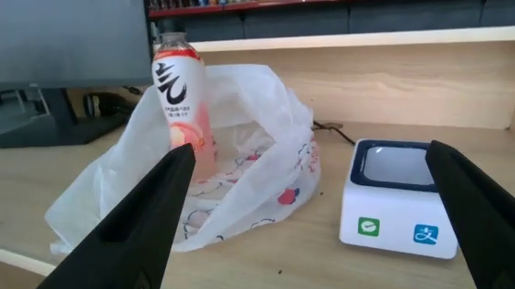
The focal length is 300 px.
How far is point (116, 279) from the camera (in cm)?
6.6
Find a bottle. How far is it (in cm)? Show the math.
Pixel: (179, 77)
Edge pixels: (162, 103), (205, 96)
Span in pixels = sqrt((205 - 162)^2 + (103 - 96)^2) = 44 px
Physical span: about 5.6 cm
Depth = focal length * physical span / span in pixels = 300 * 5.6 / 44 = 38.2 cm
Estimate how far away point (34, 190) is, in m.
0.461
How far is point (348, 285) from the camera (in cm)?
25.3
